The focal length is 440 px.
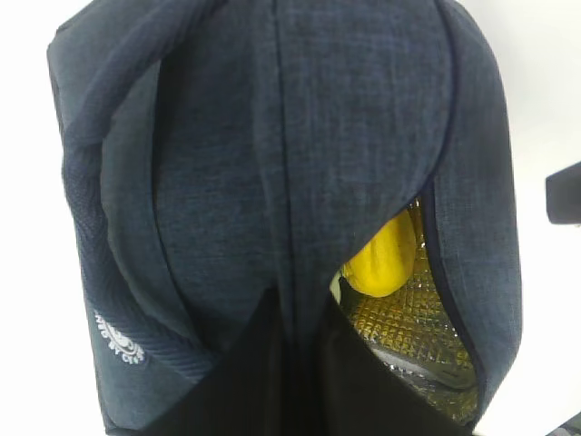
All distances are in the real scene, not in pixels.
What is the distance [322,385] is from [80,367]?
21.5 centimetres

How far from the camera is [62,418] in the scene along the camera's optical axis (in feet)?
0.797

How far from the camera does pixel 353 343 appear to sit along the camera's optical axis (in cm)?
8.9

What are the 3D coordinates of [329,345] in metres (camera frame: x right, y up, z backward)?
(0.007, -0.028, -0.088)

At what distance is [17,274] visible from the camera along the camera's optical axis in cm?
23.5

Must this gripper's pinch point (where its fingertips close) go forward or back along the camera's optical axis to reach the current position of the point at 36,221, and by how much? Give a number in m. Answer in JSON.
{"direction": "forward", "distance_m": 0.115}

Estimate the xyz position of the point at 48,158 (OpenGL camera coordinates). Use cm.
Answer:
(-12.8, 2.4, -23.5)

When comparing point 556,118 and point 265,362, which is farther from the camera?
point 556,118

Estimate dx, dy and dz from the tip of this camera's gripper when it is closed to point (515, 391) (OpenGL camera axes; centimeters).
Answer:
(14.5, -9.2, -17.9)

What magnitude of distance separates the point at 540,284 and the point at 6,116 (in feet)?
1.079

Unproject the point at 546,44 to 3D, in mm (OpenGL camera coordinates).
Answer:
(159, 102, -284)

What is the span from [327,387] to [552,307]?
28.1 cm

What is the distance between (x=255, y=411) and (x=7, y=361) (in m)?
0.229

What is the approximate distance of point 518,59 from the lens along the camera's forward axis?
283 mm

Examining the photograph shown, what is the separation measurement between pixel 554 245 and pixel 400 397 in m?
0.267

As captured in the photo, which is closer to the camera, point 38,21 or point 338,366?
point 338,366

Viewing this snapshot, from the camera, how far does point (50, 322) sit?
0.238m

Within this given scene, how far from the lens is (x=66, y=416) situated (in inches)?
9.57

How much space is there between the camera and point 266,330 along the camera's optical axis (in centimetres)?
9.2

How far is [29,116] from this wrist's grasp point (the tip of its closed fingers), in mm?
194

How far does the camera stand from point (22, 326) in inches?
9.28

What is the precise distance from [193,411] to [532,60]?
299mm

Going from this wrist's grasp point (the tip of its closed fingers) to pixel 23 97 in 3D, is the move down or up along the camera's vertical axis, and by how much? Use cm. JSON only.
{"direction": "up", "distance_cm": 8.8}

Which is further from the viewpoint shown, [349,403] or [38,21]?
[38,21]

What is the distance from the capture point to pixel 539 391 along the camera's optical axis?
304mm
